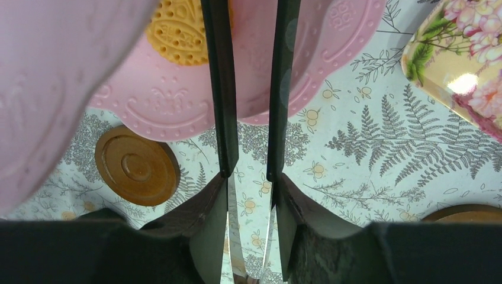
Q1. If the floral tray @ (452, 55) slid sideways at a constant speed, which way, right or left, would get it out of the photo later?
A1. Left

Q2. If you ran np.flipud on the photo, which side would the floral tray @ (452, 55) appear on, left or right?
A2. Right

